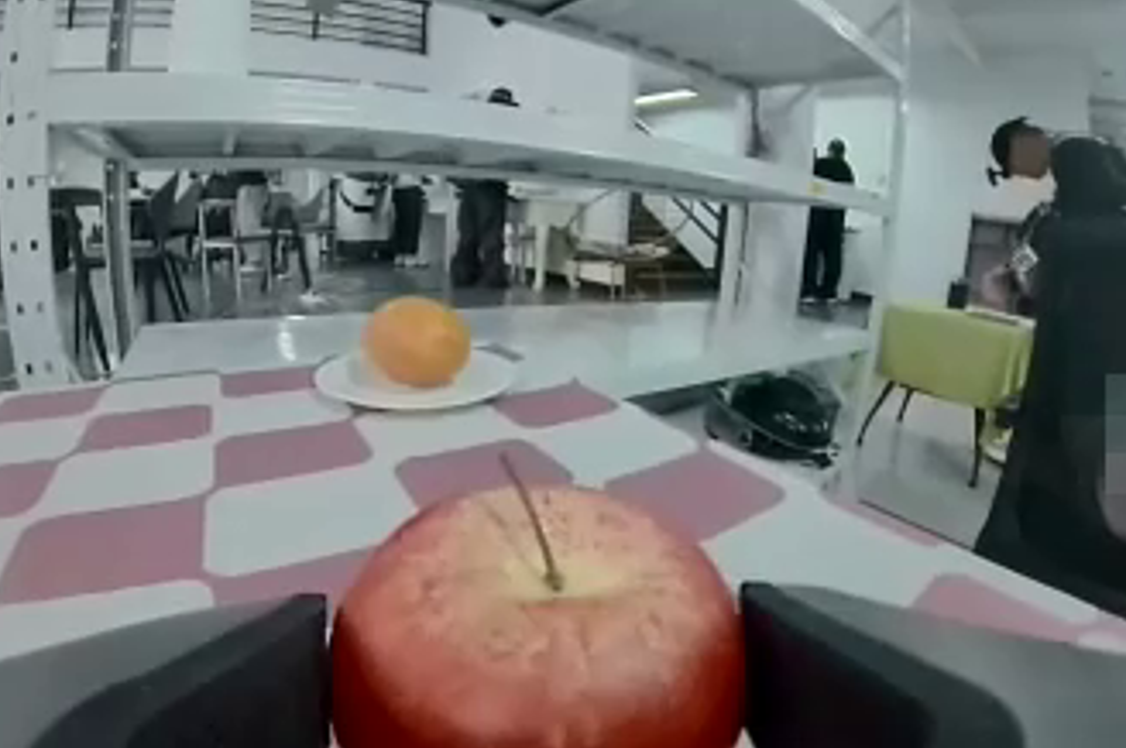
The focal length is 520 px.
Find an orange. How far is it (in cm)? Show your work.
Location: (420, 341)
Endpoints: (381, 307), (452, 378)
Span in pixels = √((452 - 381)² + (378 - 307)²) = 100 px
Actual span ≈ 7.5 cm
Depth = focal length · actual span / span in pixels = 520 · 7.5 / 100 = 39.0 cm
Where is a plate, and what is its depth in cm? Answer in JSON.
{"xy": [341, 375], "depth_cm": 38.0}
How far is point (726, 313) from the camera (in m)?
1.72
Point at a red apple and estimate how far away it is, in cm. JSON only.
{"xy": [533, 735], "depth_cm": 5.9}
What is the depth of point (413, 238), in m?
5.27
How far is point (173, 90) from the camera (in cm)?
41.1
